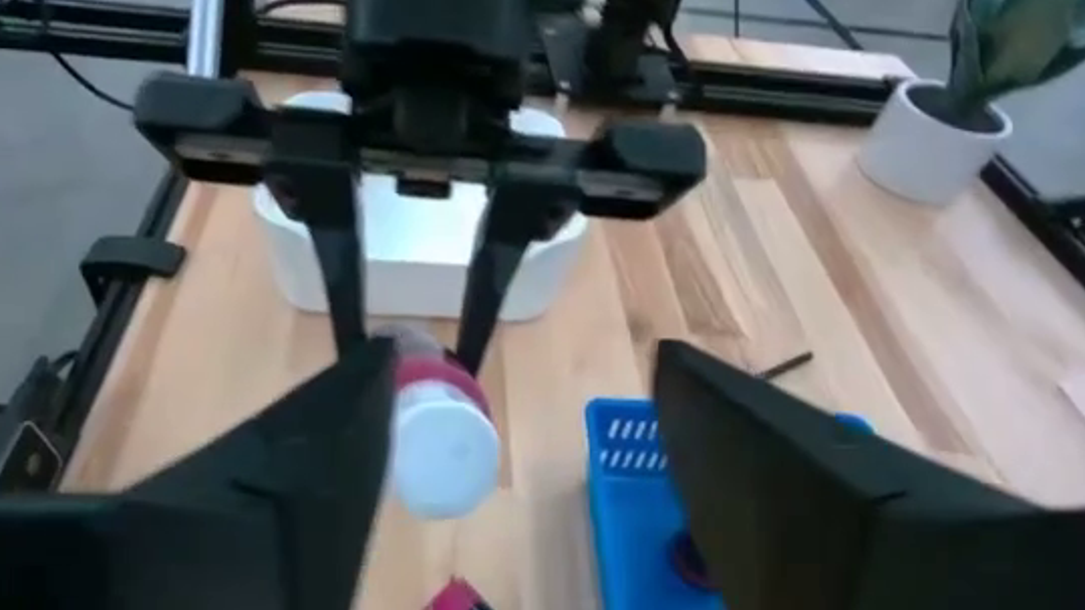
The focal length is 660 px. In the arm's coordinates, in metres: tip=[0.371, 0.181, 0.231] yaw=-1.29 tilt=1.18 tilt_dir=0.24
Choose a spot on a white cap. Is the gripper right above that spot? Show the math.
White cap: at (445, 433)
Going straight down, the gripper lands at: (492, 501)
Offset right in the picture ≈ -0.012 m
Offset up in the picture ≈ 0.011 m
Picture right, in the arm's axes = (cos(yaw), sin(yaw)) = (cos(-1.29), sin(-1.29)) = (0.277, -0.961)
Picture up, in the arm's axes = (-sin(yaw), cos(yaw)) = (0.961, 0.277)
Move = offset right × picture right + offset up × picture up = -0.012 × (0.277, -0.961) + 0.011 × (0.961, 0.277) = (0.007, 0.015) m
Target = tip + move = (0.371, 0.181) + (0.007, 0.015) = (0.378, 0.196) m
Length of the move = √(0.007² + 0.015²) = 0.017 m
Lined up (within 0.02 m)? 0.017 < 0.02, so yes
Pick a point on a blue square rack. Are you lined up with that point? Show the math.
Blue square rack: at (637, 510)
Going straight down, the gripper lands at: (492, 501)
Offset right in the picture ≈ 0.107 m
Offset up in the picture ≈ 0.097 m
Picture right, in the arm's axes = (cos(yaw), sin(yaw)) = (cos(-1.29), sin(-1.29)) = (0.277, -0.961)
Picture up, in the arm's axes = (-sin(yaw), cos(yaw)) = (0.961, 0.277)
Move = offset right × picture right + offset up × picture up = 0.107 × (0.277, -0.961) + 0.097 × (0.961, 0.277) = (0.123, -0.076) m
Target = tip + move = (0.371, 0.181) + (0.123, -0.076) = (0.494, 0.105) m
Length of the move = √(0.123² + (-0.076)²) = 0.145 m
Lined up (within 0.02 m)? 0.145 ≥ 0.02, so no
